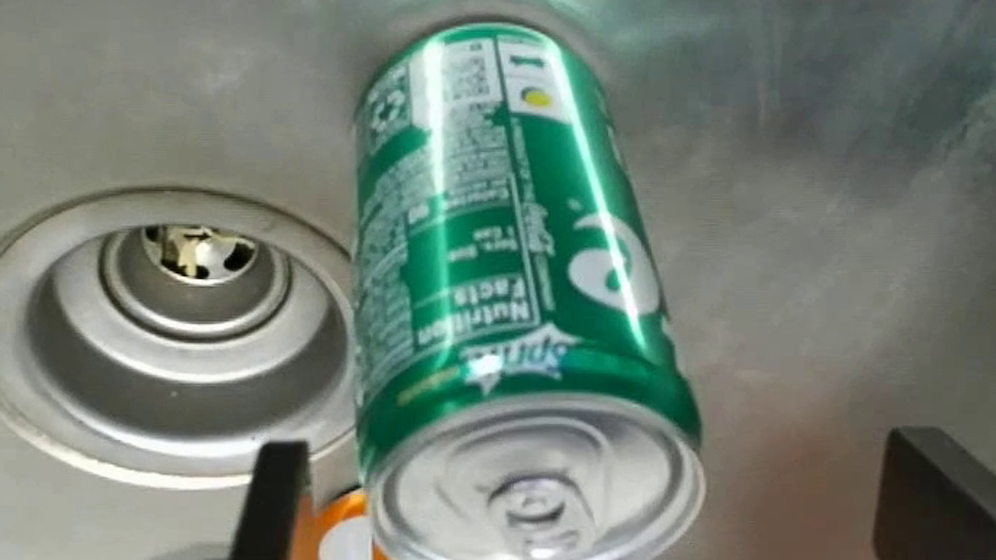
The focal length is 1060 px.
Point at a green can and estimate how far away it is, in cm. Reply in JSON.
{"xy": [532, 423], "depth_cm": 15.9}
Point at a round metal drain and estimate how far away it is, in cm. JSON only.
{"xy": [158, 321], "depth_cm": 33.3}
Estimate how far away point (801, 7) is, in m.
0.222
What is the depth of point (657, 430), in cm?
16.2
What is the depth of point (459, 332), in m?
0.164
